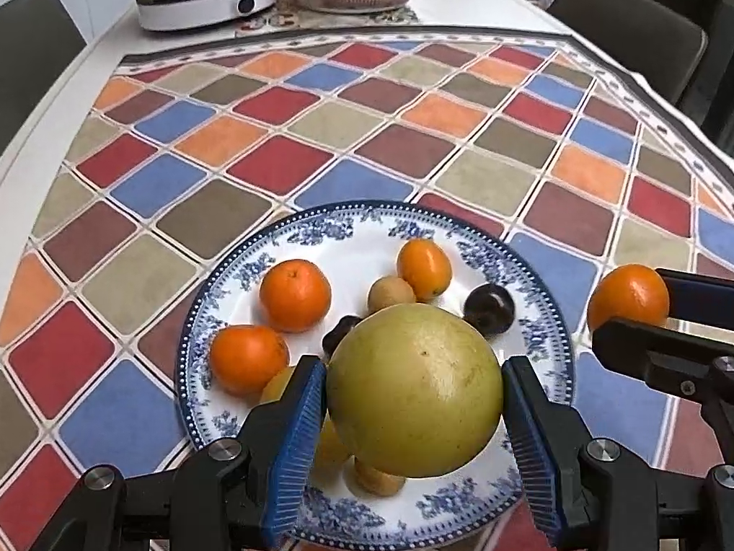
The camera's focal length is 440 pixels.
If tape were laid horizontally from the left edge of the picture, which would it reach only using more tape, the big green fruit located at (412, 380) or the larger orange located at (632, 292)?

The larger orange.

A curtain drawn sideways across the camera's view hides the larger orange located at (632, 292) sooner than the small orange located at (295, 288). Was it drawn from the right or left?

Right.

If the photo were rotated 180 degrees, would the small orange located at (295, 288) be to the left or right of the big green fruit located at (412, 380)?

Right.

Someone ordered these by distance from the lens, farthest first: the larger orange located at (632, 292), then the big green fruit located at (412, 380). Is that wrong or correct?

Correct.

